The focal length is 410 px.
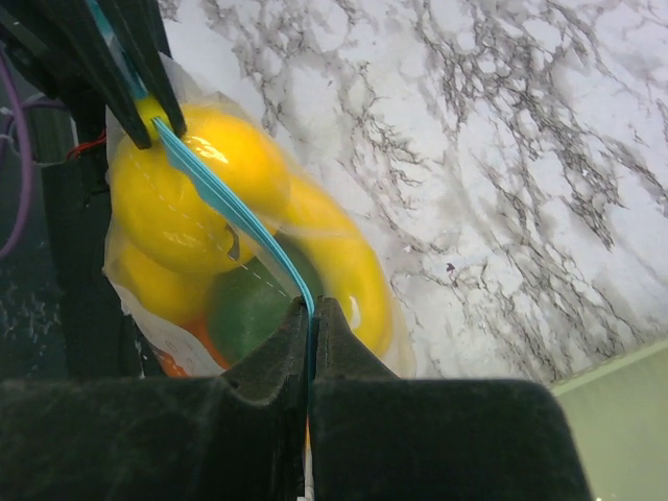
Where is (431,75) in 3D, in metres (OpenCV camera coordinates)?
(0.113, -0.212, 0.486)

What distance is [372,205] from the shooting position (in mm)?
426

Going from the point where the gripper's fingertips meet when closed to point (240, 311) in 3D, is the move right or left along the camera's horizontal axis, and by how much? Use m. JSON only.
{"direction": "left", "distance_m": 0.039}

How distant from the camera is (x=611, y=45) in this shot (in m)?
0.513

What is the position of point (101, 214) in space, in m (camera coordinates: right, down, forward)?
(-0.238, -0.039, 0.410)

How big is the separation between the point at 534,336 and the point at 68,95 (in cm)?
49.3

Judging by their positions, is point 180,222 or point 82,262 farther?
point 82,262

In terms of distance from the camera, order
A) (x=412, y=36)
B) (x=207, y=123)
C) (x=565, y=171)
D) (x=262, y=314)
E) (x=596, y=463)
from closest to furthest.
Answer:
(x=207, y=123) → (x=262, y=314) → (x=596, y=463) → (x=565, y=171) → (x=412, y=36)

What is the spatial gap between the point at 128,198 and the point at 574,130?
485mm

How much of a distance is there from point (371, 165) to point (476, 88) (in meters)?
0.169

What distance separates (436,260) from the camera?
1.340 ft

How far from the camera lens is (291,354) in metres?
0.091

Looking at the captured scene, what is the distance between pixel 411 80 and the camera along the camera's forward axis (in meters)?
0.482

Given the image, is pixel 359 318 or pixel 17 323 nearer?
pixel 359 318

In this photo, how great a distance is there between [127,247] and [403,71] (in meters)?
0.409

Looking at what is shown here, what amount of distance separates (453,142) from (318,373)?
42.5 cm

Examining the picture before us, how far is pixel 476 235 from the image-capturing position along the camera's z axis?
41.9 centimetres

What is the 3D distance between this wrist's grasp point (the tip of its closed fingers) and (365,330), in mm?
46

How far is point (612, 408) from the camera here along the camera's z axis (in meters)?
0.366

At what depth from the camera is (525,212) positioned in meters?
0.429

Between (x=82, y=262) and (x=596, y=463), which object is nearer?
(x=596, y=463)

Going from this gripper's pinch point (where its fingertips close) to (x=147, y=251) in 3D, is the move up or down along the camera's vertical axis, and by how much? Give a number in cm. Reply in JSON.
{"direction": "up", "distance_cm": 2.1}

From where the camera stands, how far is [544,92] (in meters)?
0.484

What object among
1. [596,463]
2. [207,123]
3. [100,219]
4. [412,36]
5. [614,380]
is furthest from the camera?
[412,36]

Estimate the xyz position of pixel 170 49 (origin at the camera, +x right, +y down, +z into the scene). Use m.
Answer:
(-0.199, -0.244, 0.485)

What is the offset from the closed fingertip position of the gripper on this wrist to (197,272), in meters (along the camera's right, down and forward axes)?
(-0.056, -0.011, 0.031)

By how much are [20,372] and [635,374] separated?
559 mm
